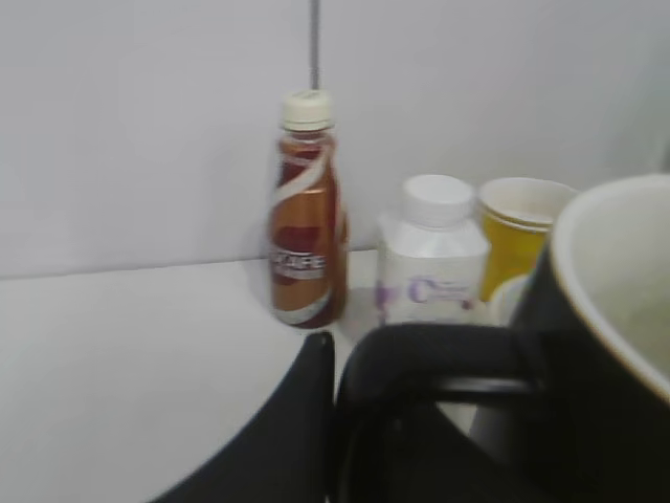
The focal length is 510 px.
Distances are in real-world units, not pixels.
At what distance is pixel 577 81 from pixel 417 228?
0.742 ft

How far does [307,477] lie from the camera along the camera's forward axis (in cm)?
6.6

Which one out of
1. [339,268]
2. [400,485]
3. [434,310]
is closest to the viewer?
[400,485]

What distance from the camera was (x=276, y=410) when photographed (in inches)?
3.31

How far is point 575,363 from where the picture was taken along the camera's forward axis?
0.238 ft

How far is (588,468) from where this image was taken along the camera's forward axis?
73 mm

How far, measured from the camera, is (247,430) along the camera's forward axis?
7.9 cm

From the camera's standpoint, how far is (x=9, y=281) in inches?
16.32

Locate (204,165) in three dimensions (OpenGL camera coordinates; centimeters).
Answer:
(-10.0, 5.3, -39.6)

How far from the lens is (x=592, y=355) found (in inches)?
2.76

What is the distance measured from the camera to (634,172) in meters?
0.468

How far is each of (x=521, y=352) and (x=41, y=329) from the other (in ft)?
1.220

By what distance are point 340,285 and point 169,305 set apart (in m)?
0.133

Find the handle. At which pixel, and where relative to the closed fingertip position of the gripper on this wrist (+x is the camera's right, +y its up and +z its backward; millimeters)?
(440, 351), offset (15, 13, 38)

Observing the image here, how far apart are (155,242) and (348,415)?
1.221ft

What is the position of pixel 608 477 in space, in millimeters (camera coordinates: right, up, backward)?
(37, -33, -71)

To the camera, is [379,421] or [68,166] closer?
[379,421]

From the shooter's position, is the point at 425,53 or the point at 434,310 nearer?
the point at 434,310
